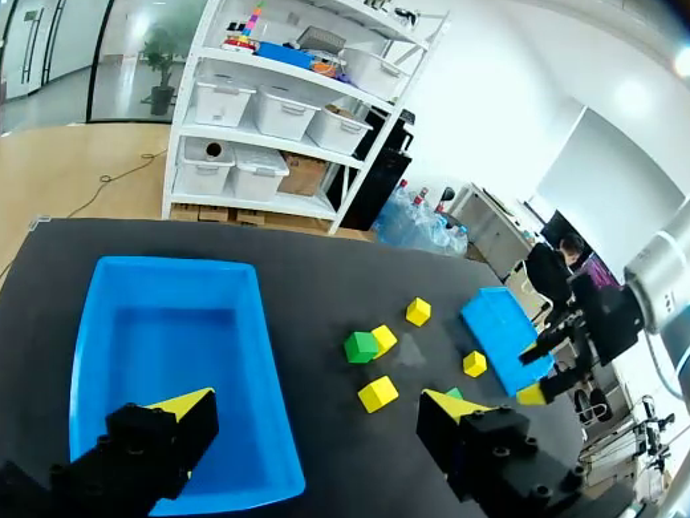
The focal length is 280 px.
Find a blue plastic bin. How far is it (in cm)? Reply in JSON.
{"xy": [173, 328], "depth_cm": 28.0}
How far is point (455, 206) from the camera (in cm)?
256.1
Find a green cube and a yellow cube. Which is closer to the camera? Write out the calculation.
Green cube: pixel (361, 345), depth ≈ 33.8 cm
Yellow cube: pixel (378, 392), depth ≈ 30.2 cm
Comparison: 30.2 < 33.8
Closer: yellow cube
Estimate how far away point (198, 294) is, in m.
0.292
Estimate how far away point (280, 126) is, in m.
1.260
